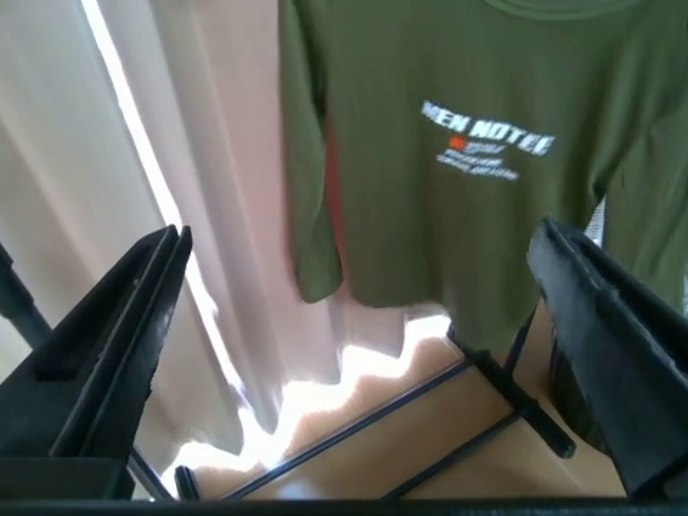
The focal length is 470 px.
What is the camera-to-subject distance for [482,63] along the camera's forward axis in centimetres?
46.5

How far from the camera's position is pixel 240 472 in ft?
3.299

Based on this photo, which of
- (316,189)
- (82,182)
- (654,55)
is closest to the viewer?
(654,55)

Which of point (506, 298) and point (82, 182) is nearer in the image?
point (82, 182)

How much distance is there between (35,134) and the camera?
1.539 ft

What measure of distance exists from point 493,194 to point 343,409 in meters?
0.726

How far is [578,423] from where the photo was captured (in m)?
1.052

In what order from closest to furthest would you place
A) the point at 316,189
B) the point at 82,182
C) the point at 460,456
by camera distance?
the point at 82,182, the point at 316,189, the point at 460,456

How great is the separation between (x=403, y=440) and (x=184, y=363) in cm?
54.6

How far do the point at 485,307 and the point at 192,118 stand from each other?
470 millimetres

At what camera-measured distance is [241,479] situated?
99.9 cm

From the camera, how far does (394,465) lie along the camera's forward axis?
103.2cm

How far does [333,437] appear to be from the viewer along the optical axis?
3.482 ft

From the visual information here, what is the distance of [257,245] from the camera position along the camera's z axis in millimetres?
721

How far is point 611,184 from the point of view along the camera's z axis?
0.511 metres

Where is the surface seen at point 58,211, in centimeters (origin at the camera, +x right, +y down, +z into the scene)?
(-34.5, -5.6, 54.6)

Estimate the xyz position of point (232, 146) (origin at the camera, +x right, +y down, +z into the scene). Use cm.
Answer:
(-14.6, -14.5, 60.4)

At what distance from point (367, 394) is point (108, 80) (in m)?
0.900

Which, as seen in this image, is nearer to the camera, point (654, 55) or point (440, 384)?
point (654, 55)

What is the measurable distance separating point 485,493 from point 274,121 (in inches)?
33.88

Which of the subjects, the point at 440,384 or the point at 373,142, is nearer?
the point at 373,142

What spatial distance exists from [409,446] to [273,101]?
816 mm

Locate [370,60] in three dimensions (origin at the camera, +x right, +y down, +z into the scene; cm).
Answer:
(2.7, -20.9, 49.7)
